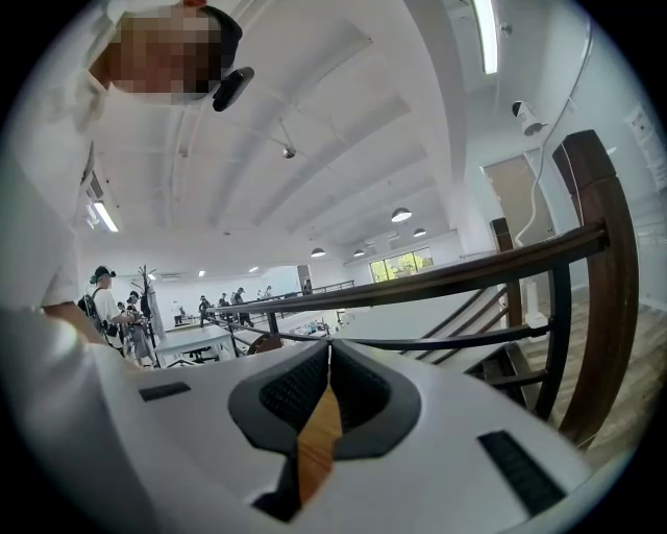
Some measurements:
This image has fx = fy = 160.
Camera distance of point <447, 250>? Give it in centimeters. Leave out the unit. 516
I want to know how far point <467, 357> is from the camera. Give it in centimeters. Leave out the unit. 137
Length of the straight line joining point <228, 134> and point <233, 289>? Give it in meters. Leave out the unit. 5.00
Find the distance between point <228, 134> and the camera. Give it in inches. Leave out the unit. 71
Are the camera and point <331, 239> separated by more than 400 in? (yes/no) no
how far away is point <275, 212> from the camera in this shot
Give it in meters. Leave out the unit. 4.67
